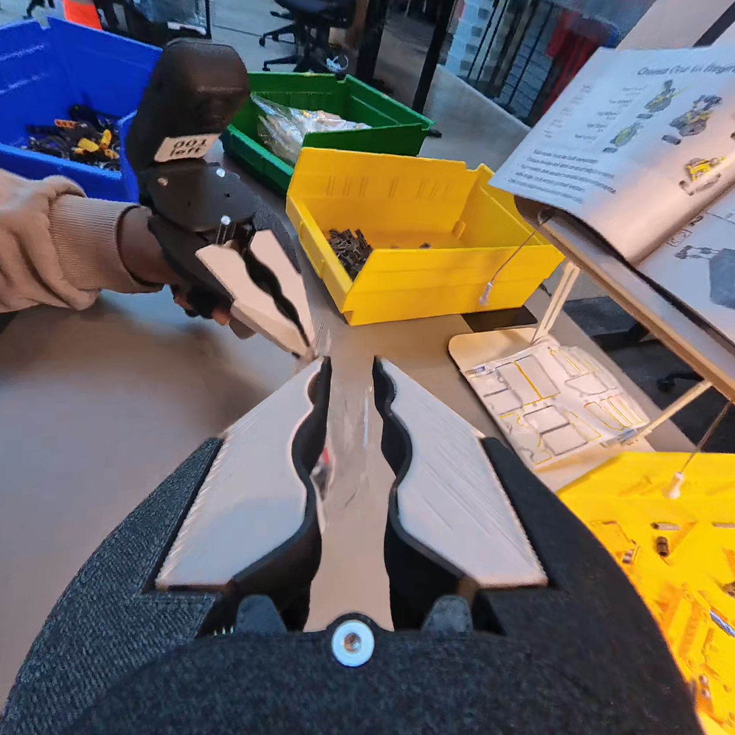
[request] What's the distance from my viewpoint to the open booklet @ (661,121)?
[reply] ~270 mm
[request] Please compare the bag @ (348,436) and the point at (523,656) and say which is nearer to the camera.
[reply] the point at (523,656)
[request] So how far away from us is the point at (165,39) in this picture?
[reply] ~2121 mm
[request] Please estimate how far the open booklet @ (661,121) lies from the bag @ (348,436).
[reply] ~311 mm
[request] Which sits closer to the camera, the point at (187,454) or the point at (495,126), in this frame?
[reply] the point at (187,454)
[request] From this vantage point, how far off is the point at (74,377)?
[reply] ~300 mm
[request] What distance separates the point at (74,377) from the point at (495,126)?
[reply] ~4932 mm
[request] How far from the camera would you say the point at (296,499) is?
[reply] ~75 mm
